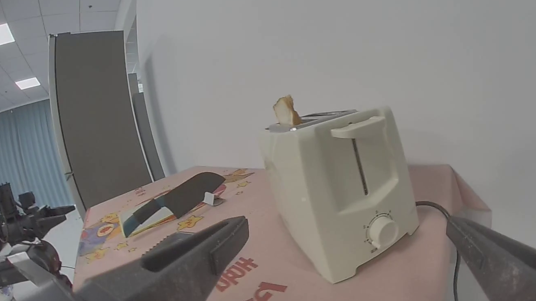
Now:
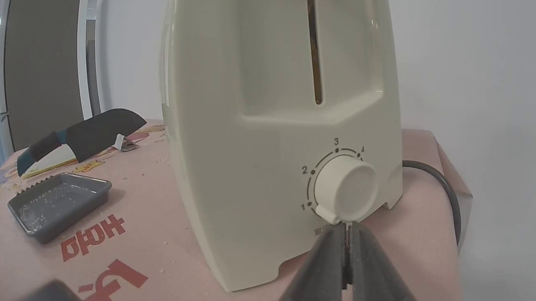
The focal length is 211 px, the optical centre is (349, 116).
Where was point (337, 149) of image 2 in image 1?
[377, 215]
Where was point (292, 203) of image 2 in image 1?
[360, 241]
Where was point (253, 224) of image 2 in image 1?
[345, 252]
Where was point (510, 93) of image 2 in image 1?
[509, 128]
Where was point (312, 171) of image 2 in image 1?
[367, 226]
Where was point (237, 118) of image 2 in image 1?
[336, 214]
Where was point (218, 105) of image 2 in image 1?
[329, 212]
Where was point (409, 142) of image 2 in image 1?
[428, 180]
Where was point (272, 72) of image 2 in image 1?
[345, 191]
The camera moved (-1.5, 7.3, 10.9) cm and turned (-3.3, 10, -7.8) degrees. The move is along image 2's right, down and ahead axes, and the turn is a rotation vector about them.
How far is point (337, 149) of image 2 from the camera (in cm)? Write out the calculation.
Match in image 1: (377, 215)
Lens distortion: too large to triangulate
Depth ≈ 9.7 cm
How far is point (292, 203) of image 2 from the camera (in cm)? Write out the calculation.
Match in image 1: (360, 241)
Lens distortion: too large to triangulate
Depth ≈ 8.4 cm
